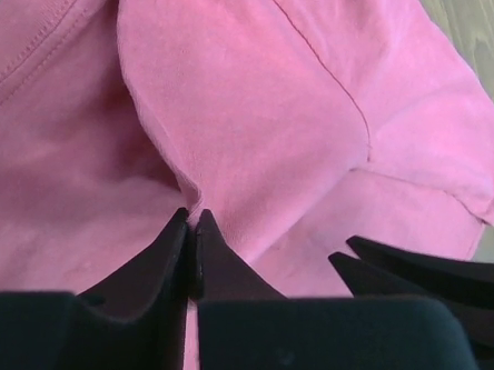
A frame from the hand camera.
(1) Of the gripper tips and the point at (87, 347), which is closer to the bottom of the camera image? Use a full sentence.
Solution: The point at (87, 347) is nearer the bottom of the camera image than the gripper tips.
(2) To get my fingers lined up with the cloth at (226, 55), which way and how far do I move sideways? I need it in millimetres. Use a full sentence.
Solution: Taken left-right from the claw, the cloth is located 14mm to the right.
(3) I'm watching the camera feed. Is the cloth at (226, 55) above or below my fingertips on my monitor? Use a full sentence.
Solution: In the picture, the cloth at (226, 55) is above the fingertips.
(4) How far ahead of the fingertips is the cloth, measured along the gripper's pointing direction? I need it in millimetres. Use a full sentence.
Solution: Moving straight along its axis, the tool tip reaches the level of the cloth after 90mm.
